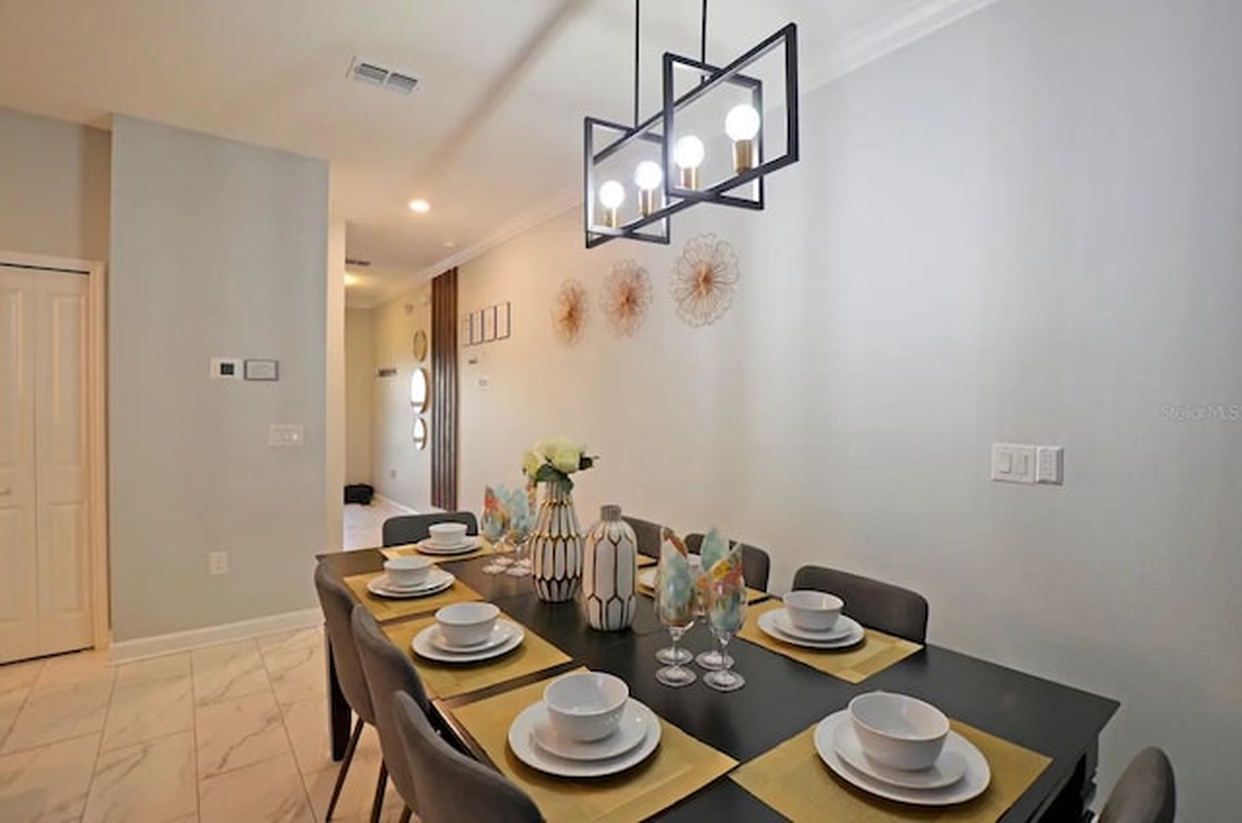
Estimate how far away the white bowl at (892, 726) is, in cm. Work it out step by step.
Opposite edges: (851, 723), (950, 723)
True span ≈ 15.8 cm
Apparent span = 950 − 851 = 99 px
Focal length ≈ 610 px
Distance = focal length × true span ÷ apparent span = 610 × 15.8 ÷ 99 = 97.4 cm
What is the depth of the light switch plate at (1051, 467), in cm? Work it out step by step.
Opposite edges: (1049, 445), (1049, 484)
True span ≈ 11.9 cm
Apparent span = 484 − 445 = 39 px
Distance = focal length × true span ÷ apparent span = 610 × 11.9 ÷ 39 = 186.1 cm
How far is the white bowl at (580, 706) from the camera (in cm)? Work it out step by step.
Opposite edges: (542, 698), (628, 698)
True span ≈ 14.9 cm
Apparent span = 628 − 542 = 86 px
Distance = focal length × true span ÷ apparent span = 610 × 14.9 ÷ 86 = 105.7 cm
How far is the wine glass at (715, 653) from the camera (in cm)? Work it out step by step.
Opposite edges: (700, 567), (730, 667)
True span ≈ 22.0 cm
Apparent span = √((730 − 700)² + (667 − 567)²) = 104 px
Distance = focal length × true span ÷ apparent span = 610 × 22.0 ÷ 104 = 129.0 cm
